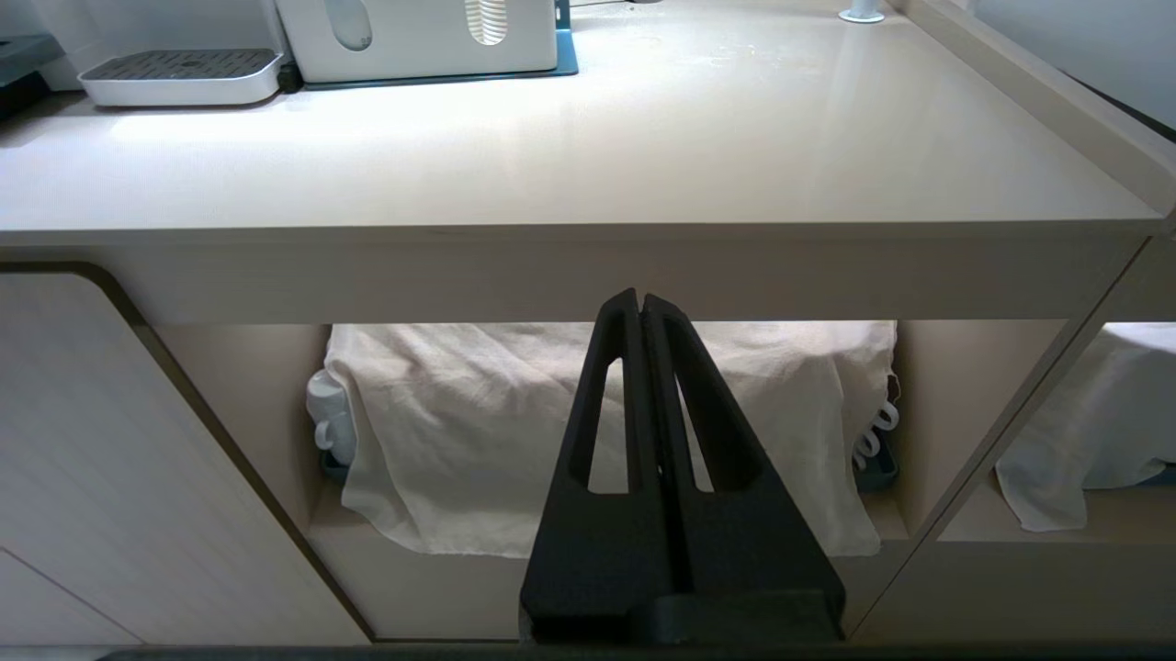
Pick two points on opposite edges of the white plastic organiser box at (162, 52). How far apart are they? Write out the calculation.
Real size ~ 21.8 cm
Edges: (67, 52), (285, 52)
Size in the image = 285 - 67 = 218 px
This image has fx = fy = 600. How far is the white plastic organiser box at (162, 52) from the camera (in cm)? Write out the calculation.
Depth = focal length * real size / size in the image = 600 * 21.8 / 218 = 60.0 cm
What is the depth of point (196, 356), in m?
0.586
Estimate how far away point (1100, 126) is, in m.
0.485
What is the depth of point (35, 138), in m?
0.575
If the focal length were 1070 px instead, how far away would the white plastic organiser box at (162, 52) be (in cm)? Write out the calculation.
Depth = focal length * real size / size in the image = 1070 * 21.8 / 218 = 107.0 cm
